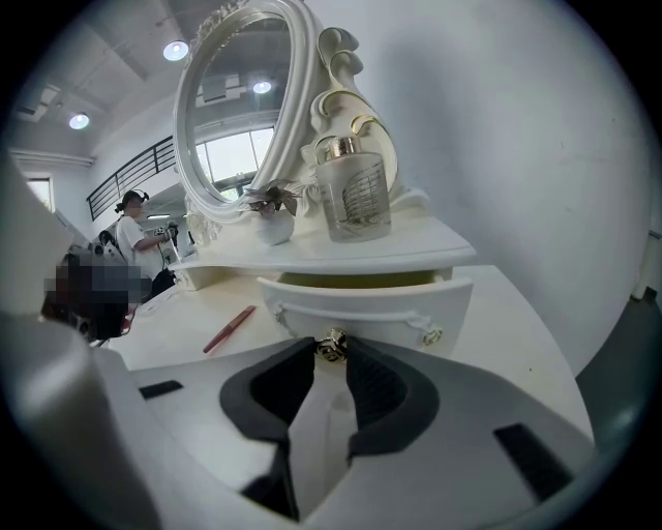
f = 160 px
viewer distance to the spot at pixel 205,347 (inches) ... 6.5
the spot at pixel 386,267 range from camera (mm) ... 98
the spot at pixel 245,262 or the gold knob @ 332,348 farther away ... spot at pixel 245,262
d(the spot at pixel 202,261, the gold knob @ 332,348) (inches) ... 13.3
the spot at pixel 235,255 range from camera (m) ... 0.239
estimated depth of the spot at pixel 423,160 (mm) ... 348
